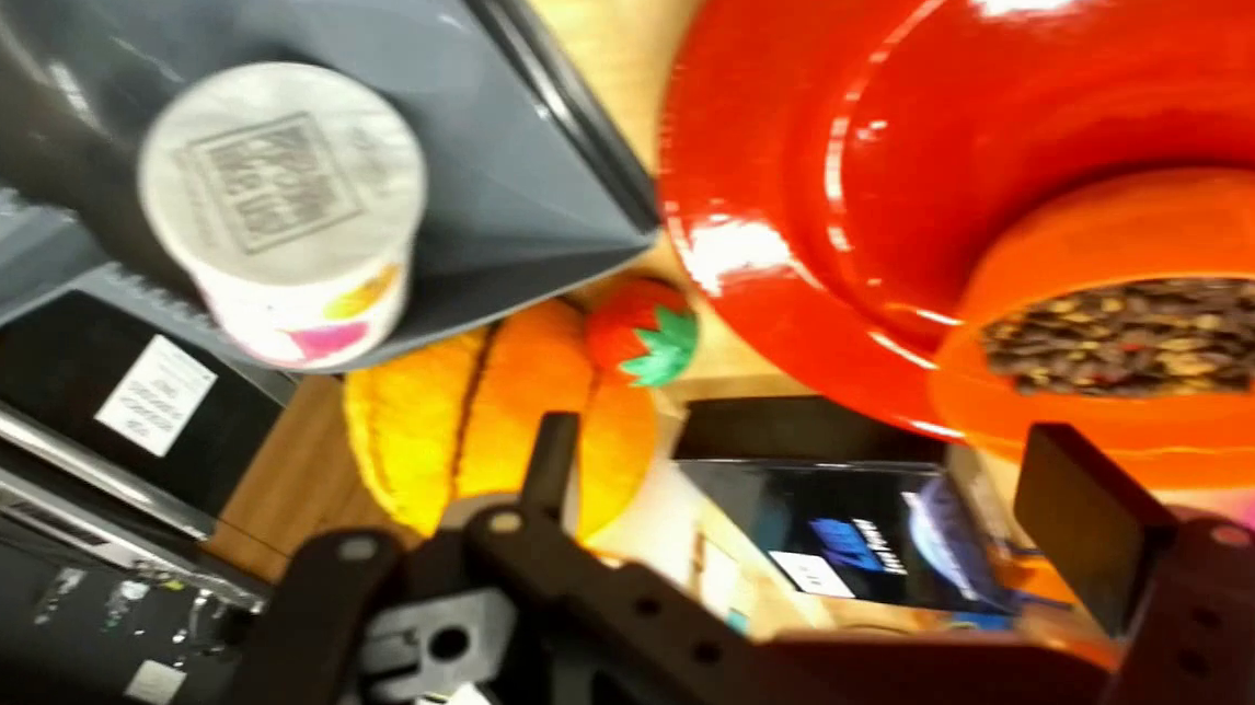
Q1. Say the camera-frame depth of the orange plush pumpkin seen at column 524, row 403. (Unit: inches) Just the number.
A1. 12.3

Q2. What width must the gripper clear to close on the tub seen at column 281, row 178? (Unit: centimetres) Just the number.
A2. 8.5

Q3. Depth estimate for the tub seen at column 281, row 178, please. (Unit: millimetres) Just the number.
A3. 246

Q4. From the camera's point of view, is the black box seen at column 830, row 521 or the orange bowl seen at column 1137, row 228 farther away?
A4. black box

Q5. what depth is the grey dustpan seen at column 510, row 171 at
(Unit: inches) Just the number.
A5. 11.4

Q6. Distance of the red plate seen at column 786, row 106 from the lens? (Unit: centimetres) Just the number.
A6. 22.3

